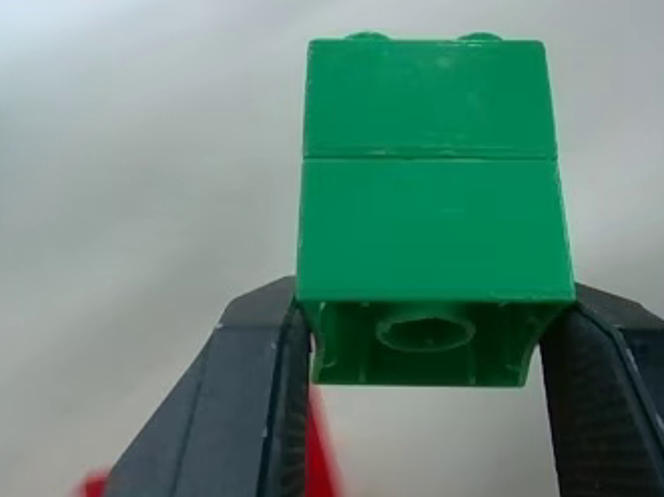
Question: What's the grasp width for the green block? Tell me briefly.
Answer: roughly 1.2 inches

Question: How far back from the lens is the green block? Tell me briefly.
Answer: Approximately 3.6 inches.

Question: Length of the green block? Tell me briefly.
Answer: About 1.8 inches.

